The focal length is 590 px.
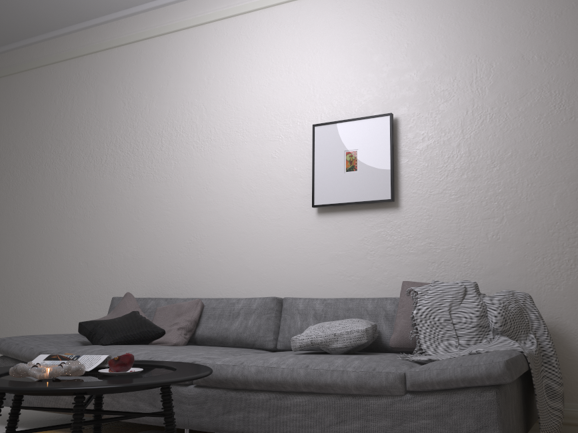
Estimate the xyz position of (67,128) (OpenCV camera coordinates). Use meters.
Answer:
(-1.98, -0.78, 5.40)

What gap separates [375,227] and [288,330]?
858 mm

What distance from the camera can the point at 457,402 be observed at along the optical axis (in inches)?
89.2

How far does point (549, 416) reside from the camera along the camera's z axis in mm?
2681

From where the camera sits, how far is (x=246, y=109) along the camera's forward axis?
443 centimetres

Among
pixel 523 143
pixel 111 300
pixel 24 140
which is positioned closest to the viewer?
pixel 523 143

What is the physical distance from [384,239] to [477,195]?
2.10 ft

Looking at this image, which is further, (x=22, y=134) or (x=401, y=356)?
(x=22, y=134)

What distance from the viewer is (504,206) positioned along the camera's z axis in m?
3.38

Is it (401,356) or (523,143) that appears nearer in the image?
(401,356)

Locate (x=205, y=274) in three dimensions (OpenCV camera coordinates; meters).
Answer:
(-0.61, 0.43, 4.41)

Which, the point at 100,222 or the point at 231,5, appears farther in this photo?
the point at 100,222

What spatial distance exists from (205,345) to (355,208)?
1.33 meters

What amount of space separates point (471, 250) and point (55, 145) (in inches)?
152

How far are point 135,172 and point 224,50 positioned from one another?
1225 mm

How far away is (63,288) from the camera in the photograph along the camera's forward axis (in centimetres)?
515

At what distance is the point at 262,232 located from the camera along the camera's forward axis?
421cm

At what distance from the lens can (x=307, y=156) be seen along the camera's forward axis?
4.11 meters

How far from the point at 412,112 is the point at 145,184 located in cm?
227

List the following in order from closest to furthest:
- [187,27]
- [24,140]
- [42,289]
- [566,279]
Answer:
[566,279]
[187,27]
[42,289]
[24,140]

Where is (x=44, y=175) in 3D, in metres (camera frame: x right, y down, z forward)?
(-2.20, -0.37, 5.47)

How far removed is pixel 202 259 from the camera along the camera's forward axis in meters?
4.45

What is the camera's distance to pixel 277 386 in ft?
8.74
